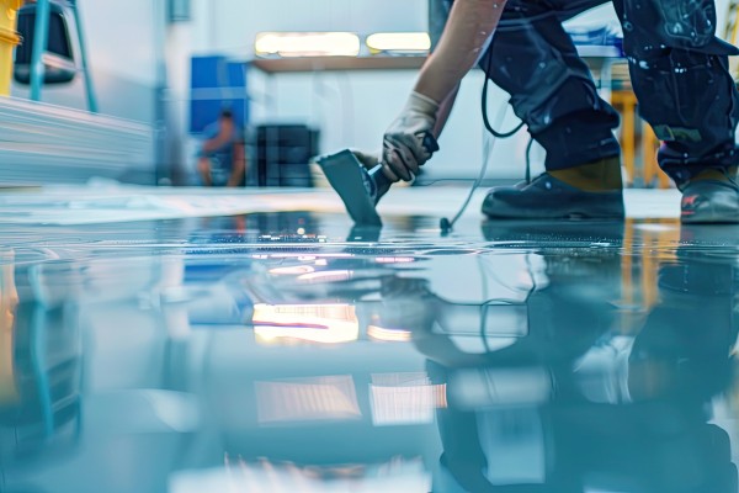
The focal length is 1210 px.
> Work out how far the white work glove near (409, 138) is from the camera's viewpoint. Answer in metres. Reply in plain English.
From where the picture was taken, the white work glove near (409, 138) is about 2.32 m away.
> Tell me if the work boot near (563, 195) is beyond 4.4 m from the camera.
no
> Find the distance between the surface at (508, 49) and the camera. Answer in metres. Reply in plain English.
The surface at (508, 49) is at a depth of 2.61 m.
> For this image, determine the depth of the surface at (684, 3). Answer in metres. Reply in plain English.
The surface at (684, 3) is at a depth of 2.35 m.
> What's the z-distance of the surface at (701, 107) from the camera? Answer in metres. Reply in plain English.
In this image, the depth of the surface at (701, 107) is roughly 2.46 m.
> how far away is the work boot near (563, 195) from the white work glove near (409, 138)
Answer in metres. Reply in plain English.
The distance from the white work glove near (409, 138) to the work boot near (563, 195) is 0.46 m.
